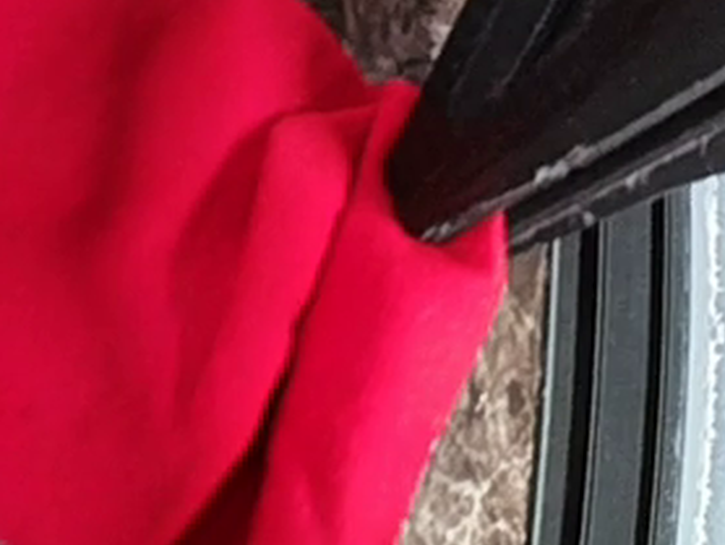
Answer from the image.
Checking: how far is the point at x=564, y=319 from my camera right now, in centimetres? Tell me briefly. The point at x=564, y=319 appears at a camera distance of 16.4 centimetres.
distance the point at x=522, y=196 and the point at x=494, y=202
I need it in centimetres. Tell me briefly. Measured in 3D, the distance from the point at x=522, y=196 to the point at x=494, y=202 is 0.4 centimetres.
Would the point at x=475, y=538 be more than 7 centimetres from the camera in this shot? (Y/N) Y
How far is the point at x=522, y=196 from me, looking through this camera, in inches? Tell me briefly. In this image, the depth of the point at x=522, y=196 is roughly 4.2 inches.
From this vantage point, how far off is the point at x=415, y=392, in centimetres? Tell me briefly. The range from the camera to the point at x=415, y=392 is 10.5 centimetres.
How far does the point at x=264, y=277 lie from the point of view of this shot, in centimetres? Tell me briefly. Relative to the camera, the point at x=264, y=277 sits at a depth of 10.3 centimetres.
